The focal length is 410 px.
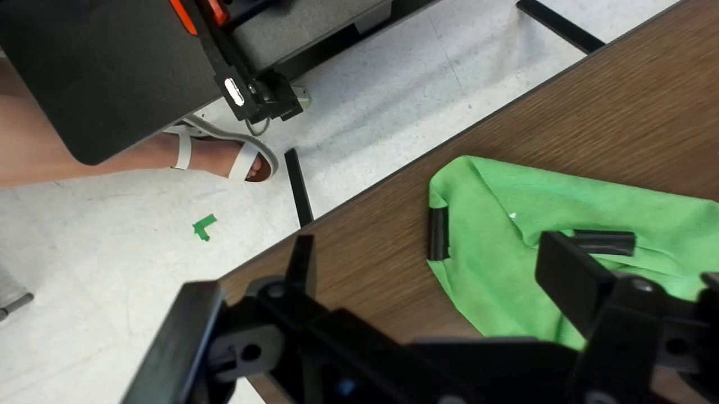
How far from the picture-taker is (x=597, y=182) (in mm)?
313

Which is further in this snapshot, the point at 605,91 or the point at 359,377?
the point at 605,91

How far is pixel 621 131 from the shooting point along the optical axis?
0.333 metres

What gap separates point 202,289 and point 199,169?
77.2 centimetres

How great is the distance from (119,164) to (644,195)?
781 mm

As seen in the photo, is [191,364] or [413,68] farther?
[413,68]

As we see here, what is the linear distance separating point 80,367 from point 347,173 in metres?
1.098

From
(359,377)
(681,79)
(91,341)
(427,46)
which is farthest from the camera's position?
(91,341)

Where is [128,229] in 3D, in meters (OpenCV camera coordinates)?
(-0.674, 0.078, 1.204)

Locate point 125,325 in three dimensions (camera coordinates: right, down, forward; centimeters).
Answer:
(-73.5, 38.6, 129.6)

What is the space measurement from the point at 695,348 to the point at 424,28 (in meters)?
1.002

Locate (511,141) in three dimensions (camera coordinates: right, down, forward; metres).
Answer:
(0.129, -0.052, 0.350)

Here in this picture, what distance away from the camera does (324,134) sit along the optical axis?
43.07 inches

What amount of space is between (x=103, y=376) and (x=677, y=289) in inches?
62.26

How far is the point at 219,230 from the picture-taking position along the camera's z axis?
1199mm

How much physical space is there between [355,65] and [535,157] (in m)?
0.771

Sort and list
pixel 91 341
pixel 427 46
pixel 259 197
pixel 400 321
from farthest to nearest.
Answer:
1. pixel 91 341
2. pixel 259 197
3. pixel 427 46
4. pixel 400 321

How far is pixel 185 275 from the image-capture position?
1242mm

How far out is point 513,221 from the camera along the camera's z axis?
13.22 inches

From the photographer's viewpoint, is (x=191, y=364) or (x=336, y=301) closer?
(x=191, y=364)

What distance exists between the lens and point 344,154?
110.2 centimetres

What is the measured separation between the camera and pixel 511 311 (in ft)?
1.124

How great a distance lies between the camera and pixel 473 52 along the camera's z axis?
3.264 feet
